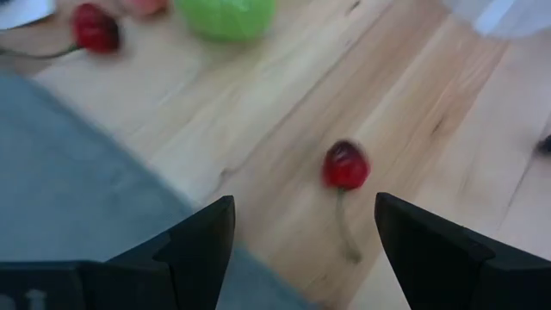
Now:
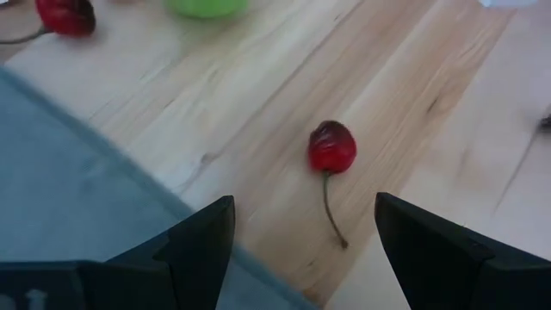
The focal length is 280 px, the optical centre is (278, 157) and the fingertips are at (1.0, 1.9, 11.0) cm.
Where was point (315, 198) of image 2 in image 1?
[329, 213]
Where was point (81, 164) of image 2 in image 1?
[110, 178]
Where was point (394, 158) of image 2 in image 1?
[403, 175]
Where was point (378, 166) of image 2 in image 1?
[388, 183]
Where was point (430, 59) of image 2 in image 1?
[434, 84]
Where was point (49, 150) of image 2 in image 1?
[79, 164]
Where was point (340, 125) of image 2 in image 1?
[354, 143]
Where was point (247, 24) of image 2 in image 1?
[263, 47]
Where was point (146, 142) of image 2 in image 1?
[168, 156]
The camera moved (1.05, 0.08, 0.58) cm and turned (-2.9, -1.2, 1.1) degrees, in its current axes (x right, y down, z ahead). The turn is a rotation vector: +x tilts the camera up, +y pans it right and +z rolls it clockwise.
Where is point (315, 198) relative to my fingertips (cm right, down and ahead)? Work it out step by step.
Same point in image 1: (329, 213)
Lens distortion: small
With the camera's turn undone = (329, 213) rotated by (2.9, 1.2, -1.1) degrees = (336, 198)
Disparity in x = 336 - 315 = 21 px
Pixels from centre = 336 - 278 = 58 px
Depth = (focal length * move right - pixels from centre * move ahead) / disparity = (280 * 1.05 - 58 * 0.58) / 21 = (294 - 33.64) / 21 = 260.36 / 21 = 12.4 cm
Right of the camera = (x - centre x) * depth / focal length = (315 - 278) * 12.4 / 280 = 1.6 cm
Down from the camera = (y - centre y) * depth / focal length = (198 - 157) * 12.4 / 280 = 1.8 cm
Offset = (right, down, depth) - fingertips = (1.6, 1.8, 12.4) - (1.0, 1.9, 11.0) = (0.6, -0.1, 1.4) cm
Is that point where the fingertips would close? maybe
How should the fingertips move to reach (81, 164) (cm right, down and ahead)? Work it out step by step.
Same point in image 1: (110, 178)
Lens distortion: small
With the camera's turn undone = (110, 178) rotated by (2.9, 1.2, -1.1) degrees = (119, 167)
Disparity in x = 119 - 81 = 38 px
Pixels from centre = 119 - 278 = -159 px
Depth = (focal length * move right - pixels from centre * move ahead) / disparity = (280 * 1.05 - (-159) * 0.58) / 38 = (294 - (-92.22)) / 38 = 386.22 / 38 = 10.2 cm
Right of the camera = (x - centre x) * depth / focal length = (81 - 278) * 10.2 / 280 = -7.2 cm
Down from the camera = (y - centre y) * depth / focal length = (164 - 157) * 10.2 / 280 = 0.3 cm
Offset = (right, down, depth) - fingertips = (-7.2, 0.3, 10.2) - (1.0, 1.9, 11.0) = (-8.2, -1.6, -0.8) cm
Is that point where the fingertips would close? no
